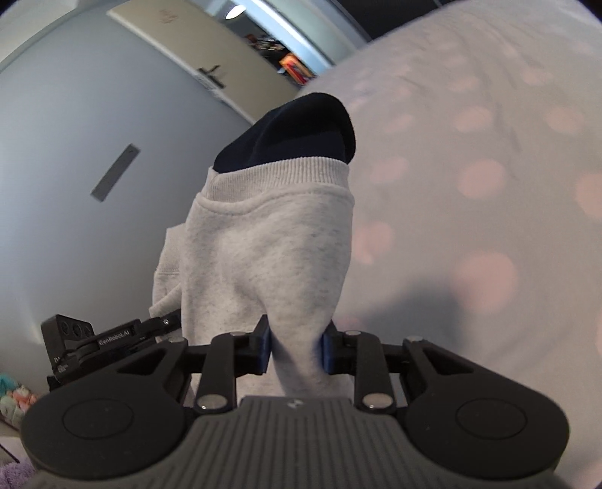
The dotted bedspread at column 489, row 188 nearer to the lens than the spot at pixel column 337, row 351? no
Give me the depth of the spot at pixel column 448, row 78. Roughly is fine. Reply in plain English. Close to 18 inches.
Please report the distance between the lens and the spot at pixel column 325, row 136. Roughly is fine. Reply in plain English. It's about 5 inches away.
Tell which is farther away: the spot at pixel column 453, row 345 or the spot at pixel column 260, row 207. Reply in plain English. The spot at pixel column 453, row 345, I'd say.
